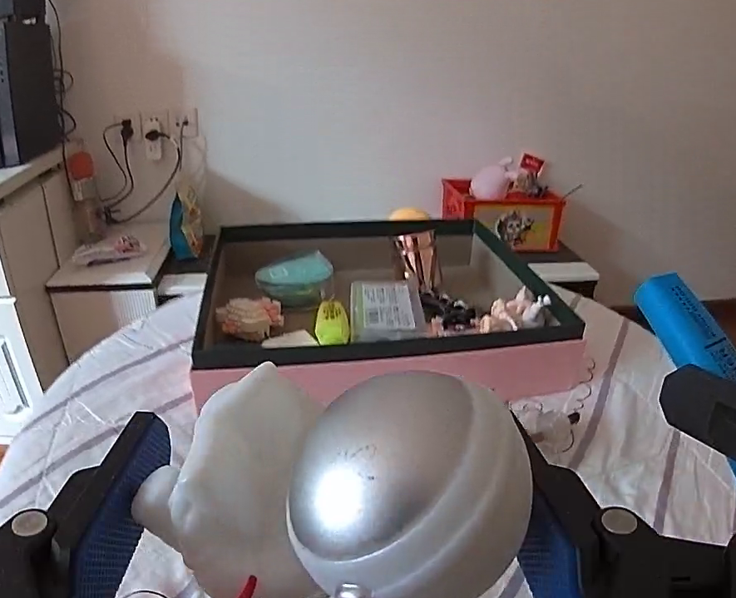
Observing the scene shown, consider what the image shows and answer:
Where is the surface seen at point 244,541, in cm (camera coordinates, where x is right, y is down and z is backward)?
(-2.0, 4.1, -7.8)

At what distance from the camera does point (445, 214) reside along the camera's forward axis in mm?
1551

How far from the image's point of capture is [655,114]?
156.2cm

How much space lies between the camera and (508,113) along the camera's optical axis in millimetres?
1497

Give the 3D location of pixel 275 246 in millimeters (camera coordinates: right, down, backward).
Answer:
(-96, -55, -528)

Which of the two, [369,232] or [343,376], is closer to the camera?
[343,376]

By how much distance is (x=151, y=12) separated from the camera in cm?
119.5

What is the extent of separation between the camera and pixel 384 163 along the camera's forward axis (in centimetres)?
151.2

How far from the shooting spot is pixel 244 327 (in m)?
0.402

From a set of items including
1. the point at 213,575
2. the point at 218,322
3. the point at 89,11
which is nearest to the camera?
the point at 213,575

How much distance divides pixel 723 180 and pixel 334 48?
64.58 inches

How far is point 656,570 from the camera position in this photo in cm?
6.4

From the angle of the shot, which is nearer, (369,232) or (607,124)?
(369,232)

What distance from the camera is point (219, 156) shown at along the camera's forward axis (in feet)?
4.673

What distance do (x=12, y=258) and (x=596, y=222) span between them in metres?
1.809

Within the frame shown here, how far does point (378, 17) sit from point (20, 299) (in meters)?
1.217

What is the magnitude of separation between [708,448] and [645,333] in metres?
0.165

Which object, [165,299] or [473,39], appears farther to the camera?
[473,39]

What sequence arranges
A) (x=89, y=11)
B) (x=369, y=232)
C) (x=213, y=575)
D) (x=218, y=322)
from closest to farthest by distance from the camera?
(x=213, y=575) → (x=218, y=322) → (x=369, y=232) → (x=89, y=11)

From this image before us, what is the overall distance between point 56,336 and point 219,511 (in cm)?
135.2

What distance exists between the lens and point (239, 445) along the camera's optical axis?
0.087 metres

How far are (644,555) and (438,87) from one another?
153.0cm

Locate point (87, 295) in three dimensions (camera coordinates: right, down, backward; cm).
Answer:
(-69.2, -0.5, -113.7)
